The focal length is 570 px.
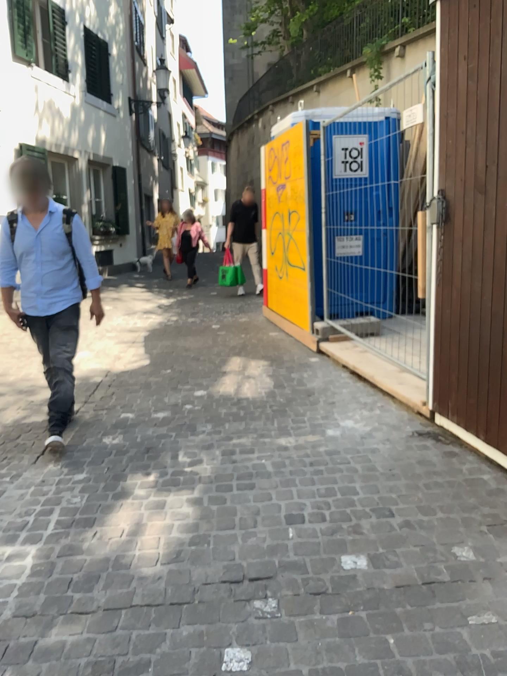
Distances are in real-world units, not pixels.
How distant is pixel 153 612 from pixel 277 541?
59 centimetres

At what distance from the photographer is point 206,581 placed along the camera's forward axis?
209 cm

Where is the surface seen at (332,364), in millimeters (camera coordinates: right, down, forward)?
(677, 246, 4941)

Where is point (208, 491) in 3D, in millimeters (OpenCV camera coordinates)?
(-223, 752, 2766)

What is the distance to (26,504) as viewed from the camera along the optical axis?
2725 mm

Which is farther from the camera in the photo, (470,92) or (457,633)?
(470,92)

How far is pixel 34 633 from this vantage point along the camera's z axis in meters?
1.88

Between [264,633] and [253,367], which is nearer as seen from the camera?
[264,633]

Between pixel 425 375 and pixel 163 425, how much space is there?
182 cm

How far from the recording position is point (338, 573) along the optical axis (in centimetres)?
210

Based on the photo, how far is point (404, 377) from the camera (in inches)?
163

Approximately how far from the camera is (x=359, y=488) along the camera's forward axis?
2717mm

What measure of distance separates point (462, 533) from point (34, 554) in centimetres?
174

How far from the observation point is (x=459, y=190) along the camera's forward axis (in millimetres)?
2844

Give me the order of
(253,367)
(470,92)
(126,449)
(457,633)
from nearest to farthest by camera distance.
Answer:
(457,633) → (470,92) → (126,449) → (253,367)

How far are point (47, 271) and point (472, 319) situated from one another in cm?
242

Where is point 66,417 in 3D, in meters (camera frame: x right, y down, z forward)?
(-1.15, 0.50, 3.49)

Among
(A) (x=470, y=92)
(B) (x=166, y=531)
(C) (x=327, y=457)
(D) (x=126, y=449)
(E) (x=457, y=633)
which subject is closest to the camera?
(E) (x=457, y=633)

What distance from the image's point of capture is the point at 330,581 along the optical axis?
6.74 ft

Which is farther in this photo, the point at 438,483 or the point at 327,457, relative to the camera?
the point at 327,457

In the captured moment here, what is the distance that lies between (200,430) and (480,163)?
216 cm

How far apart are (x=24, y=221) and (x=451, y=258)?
2.45 metres

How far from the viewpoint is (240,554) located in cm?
224
